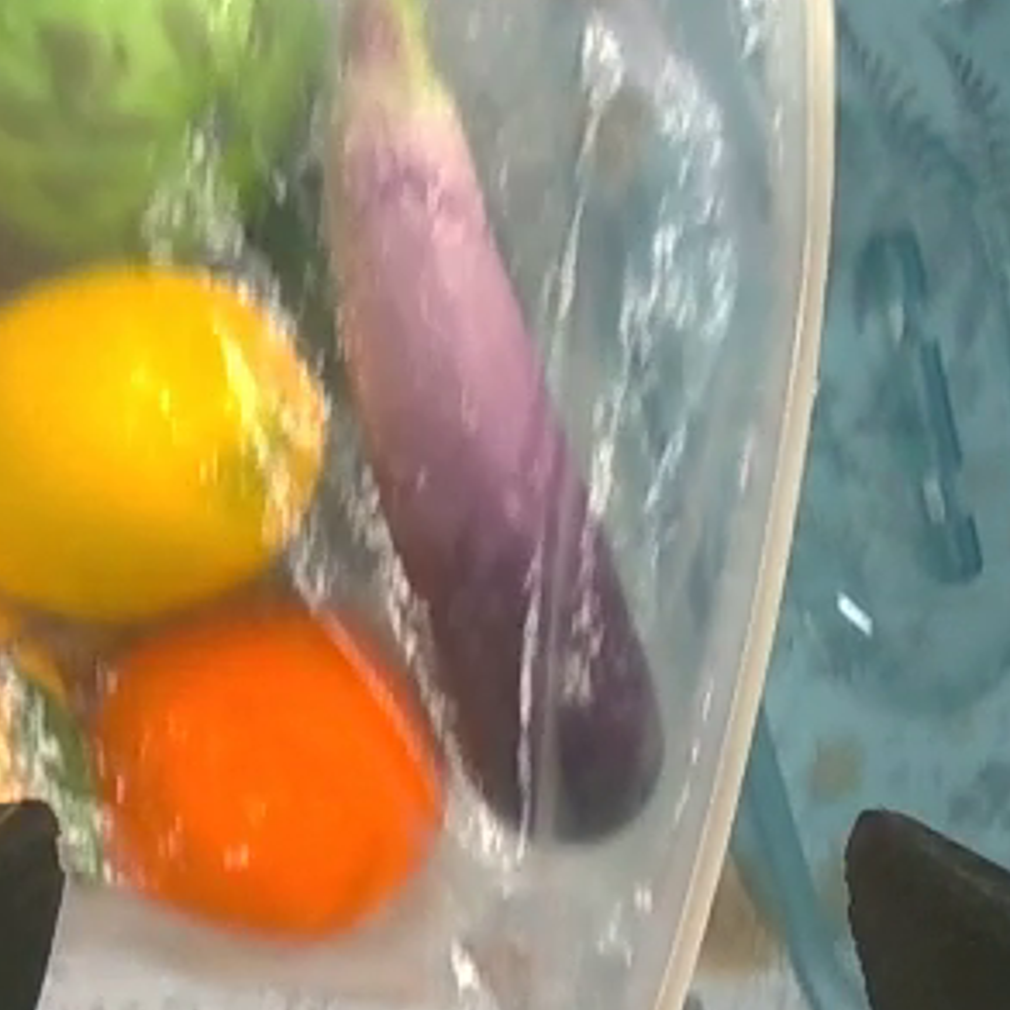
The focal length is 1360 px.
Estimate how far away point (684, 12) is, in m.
0.248
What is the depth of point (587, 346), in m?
0.250
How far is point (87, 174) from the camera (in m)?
0.234
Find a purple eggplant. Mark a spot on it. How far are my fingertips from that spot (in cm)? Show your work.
Where the fingertips would meet: at (449, 841), depth ≈ 14.9 cm
Purple eggplant: at (477, 477), depth ≈ 24.2 cm
Forward = object depth - fingertip depth = 24.2 - 14.9 = 9.3 cm
Right of the fingertips ≈ 0.4 cm
Down from the fingertips ≈ -5.4 cm
Distance = sqrt(forward^2 + right^2 + down^2) = sqrt(9.3^2 + 0.4^2 + (-5.4)^2) = 10.8 cm
